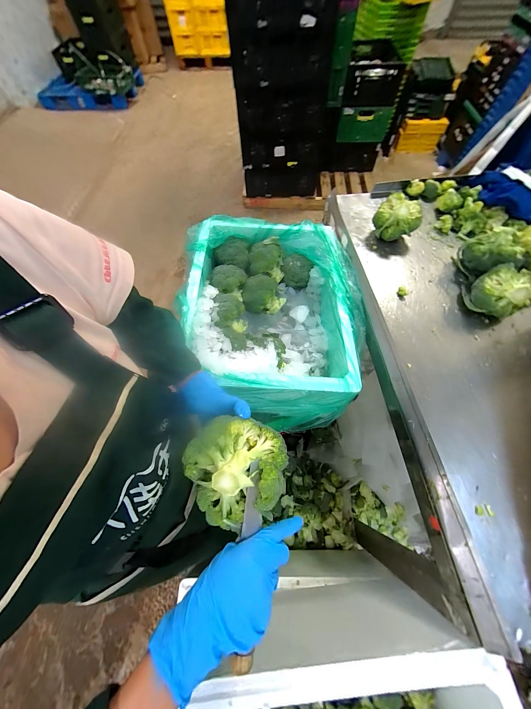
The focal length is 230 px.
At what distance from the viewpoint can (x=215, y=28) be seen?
164.4 cm

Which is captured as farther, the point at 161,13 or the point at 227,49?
the point at 227,49

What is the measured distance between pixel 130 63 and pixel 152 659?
2.97m

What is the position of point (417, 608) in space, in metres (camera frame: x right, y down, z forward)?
(0.276, 0.461, 0.426)

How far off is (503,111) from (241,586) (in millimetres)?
1882

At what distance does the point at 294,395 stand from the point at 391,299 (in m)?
0.35

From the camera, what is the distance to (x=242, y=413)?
12.16 inches

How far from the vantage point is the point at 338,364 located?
1.872 feet

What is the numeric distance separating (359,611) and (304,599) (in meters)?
0.12

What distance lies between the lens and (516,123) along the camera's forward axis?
101.1 cm

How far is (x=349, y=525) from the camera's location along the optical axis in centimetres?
81.1

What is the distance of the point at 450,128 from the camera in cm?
138.4

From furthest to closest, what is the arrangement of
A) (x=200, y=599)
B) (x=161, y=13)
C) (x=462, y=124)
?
(x=161, y=13) → (x=462, y=124) → (x=200, y=599)

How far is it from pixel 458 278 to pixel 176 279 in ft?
5.21

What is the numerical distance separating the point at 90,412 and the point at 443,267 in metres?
0.79

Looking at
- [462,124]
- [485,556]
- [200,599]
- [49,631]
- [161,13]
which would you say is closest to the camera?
[200,599]

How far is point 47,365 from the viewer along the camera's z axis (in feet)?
0.60

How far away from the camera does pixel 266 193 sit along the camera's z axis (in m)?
1.76

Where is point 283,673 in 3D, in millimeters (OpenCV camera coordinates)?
(25, 448, 328)

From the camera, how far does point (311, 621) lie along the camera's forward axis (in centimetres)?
42.6

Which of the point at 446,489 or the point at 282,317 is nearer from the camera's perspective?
the point at 446,489

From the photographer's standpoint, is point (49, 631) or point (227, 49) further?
point (227, 49)

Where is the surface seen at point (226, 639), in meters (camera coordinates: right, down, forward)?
(-0.036, 0.263, 0.216)
